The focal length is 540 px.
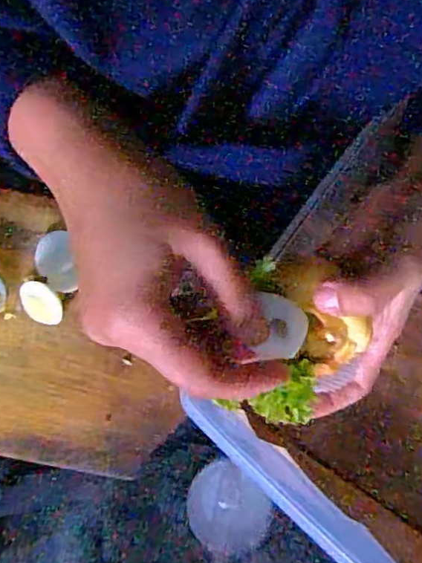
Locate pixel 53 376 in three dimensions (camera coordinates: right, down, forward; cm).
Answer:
(-10.7, 6.3, 38.5)

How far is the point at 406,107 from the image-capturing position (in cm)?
27.5

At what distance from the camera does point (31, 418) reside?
1.258ft

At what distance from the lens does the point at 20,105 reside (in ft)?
0.768

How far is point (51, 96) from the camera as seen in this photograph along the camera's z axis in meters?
0.238

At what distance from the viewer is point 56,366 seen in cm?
38.5

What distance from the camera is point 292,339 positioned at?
0.264 metres

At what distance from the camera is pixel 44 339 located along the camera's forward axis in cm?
38.6

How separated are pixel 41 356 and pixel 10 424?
4.8 centimetres

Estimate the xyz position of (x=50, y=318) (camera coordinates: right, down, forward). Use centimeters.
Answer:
(-10.9, 2.3, 38.2)

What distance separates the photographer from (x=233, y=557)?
44.9 centimetres

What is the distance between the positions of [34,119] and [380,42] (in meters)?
0.182

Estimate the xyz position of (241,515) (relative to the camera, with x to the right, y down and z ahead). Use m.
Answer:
(0.026, 0.184, 0.453)

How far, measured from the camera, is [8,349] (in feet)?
1.282
